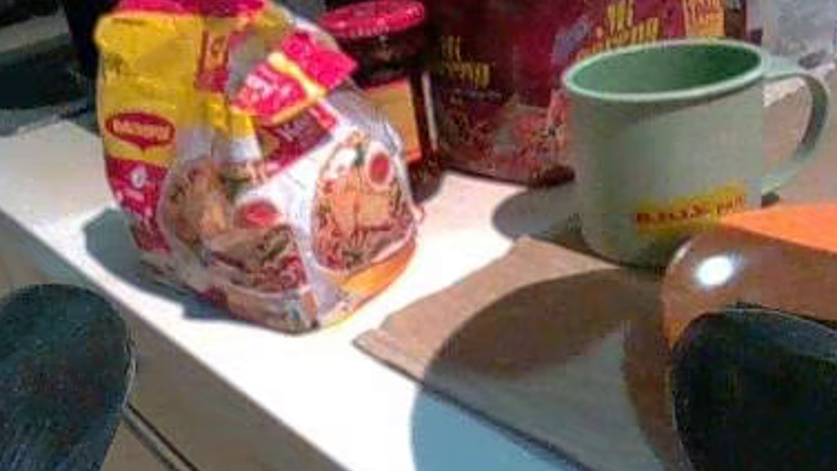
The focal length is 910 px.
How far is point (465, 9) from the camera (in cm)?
47.1
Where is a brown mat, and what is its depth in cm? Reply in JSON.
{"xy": [585, 385], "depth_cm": 32.1}
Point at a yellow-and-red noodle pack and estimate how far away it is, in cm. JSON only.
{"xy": [254, 172], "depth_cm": 36.4}
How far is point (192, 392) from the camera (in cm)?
42.0
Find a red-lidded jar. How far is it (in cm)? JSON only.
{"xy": [380, 72], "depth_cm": 47.2}
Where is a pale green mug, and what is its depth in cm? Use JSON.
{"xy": [671, 149], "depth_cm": 35.9}
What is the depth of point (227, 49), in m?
0.382
